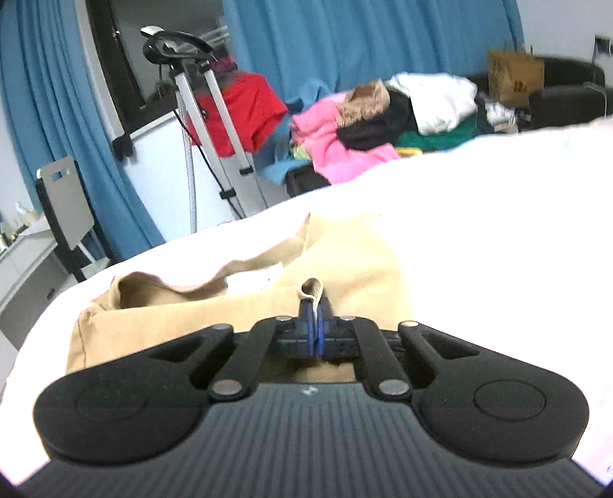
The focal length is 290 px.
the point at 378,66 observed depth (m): 1.128
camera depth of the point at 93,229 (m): 1.035
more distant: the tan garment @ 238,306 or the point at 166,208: point at 166,208
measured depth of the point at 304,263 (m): 0.140
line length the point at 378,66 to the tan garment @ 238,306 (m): 1.343
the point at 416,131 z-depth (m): 0.818
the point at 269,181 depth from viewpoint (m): 1.088
